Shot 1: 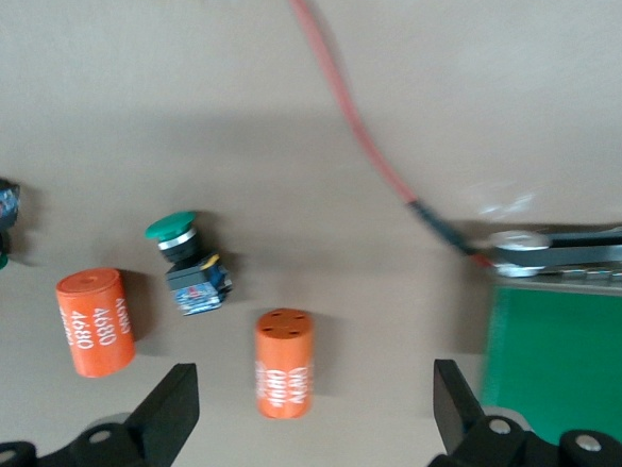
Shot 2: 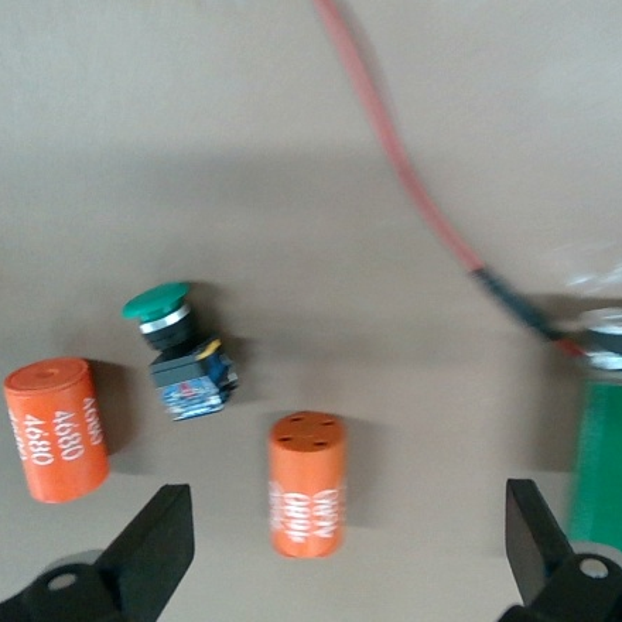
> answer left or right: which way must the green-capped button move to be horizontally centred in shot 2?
right
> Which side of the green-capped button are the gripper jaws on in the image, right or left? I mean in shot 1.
right
